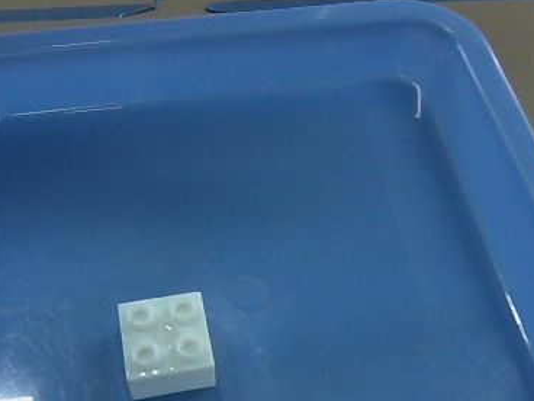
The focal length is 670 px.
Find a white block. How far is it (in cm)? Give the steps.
Pixel: (164, 330)
Endpoints: (158, 298), (174, 392)
Size in the image = √((174 - 158)² + (392 - 298)²) = 95 px
True size ≈ 3.2 cm
Depth = focal length × true size / size in the image = 670 × 3.2 / 95 = 22.6 cm
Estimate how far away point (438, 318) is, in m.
0.253
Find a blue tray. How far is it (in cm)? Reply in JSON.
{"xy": [331, 170], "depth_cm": 28.6}
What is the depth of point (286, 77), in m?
0.310
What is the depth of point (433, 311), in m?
0.254
